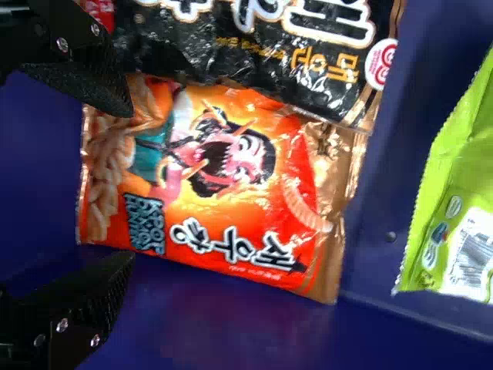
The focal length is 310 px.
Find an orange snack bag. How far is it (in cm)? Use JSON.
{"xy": [219, 183], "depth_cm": 20.4}
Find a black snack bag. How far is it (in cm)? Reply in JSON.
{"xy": [317, 55], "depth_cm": 16.5}
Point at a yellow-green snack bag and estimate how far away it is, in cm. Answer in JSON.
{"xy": [449, 250], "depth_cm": 16.1}
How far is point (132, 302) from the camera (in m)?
0.201
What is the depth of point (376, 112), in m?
0.177
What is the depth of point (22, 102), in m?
0.204
